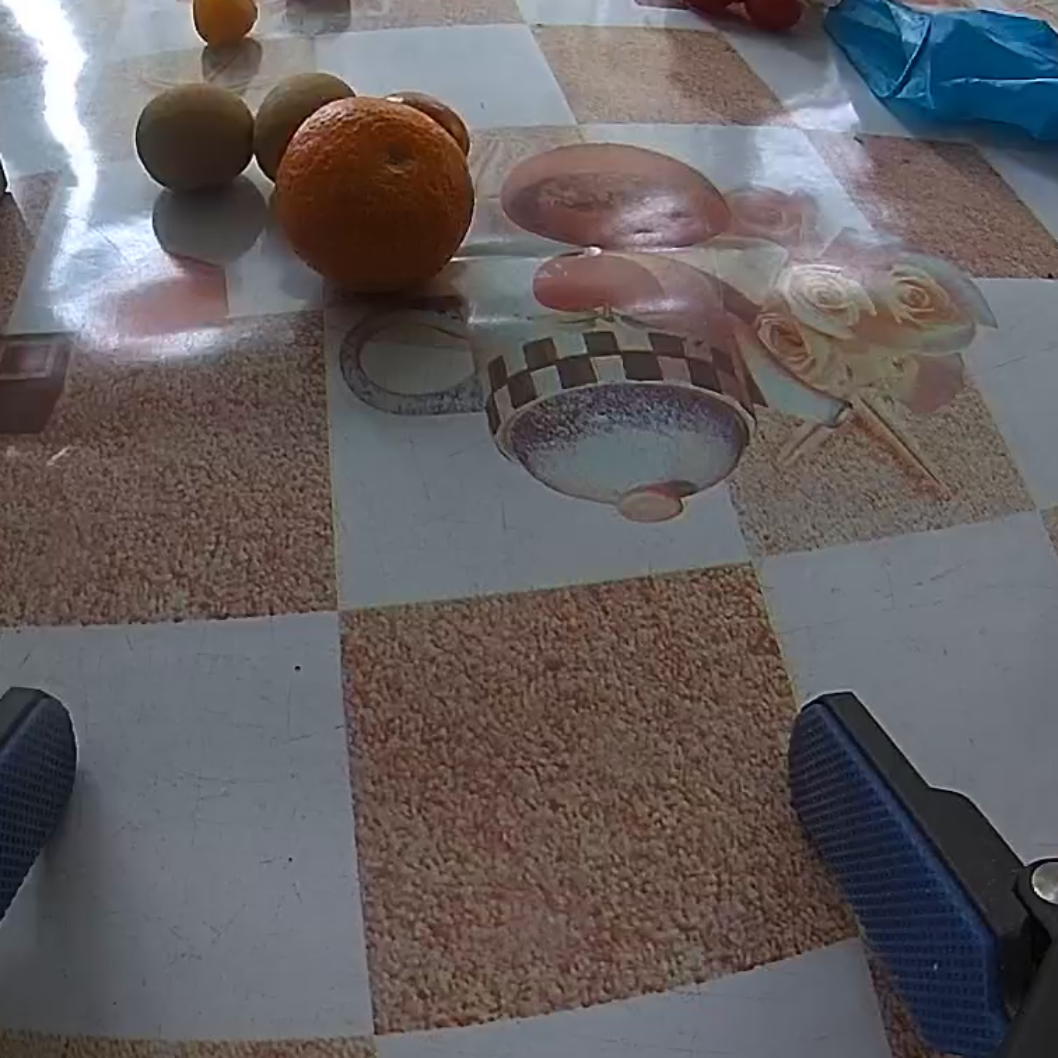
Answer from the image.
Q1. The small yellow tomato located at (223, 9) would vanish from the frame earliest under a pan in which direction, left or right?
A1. right

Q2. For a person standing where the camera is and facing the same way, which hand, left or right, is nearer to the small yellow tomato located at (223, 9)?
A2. left

